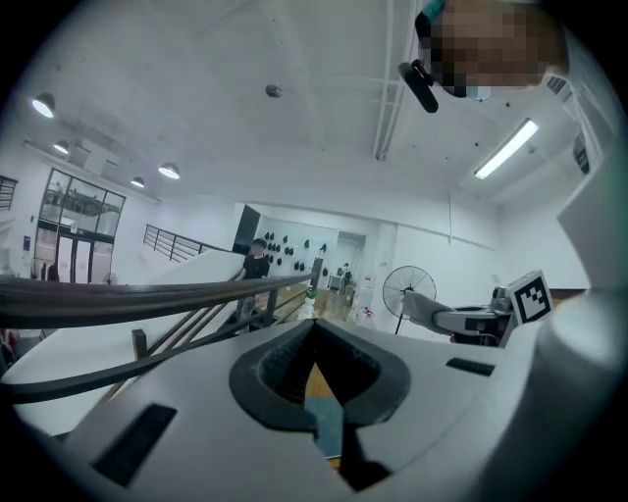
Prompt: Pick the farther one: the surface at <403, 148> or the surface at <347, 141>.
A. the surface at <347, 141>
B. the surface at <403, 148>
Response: A.

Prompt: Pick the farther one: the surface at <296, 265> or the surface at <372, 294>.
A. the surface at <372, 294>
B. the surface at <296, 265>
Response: B.

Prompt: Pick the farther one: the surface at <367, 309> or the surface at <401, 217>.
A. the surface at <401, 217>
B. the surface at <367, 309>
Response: B.

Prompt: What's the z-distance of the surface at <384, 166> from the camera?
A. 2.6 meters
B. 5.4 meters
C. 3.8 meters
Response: A.

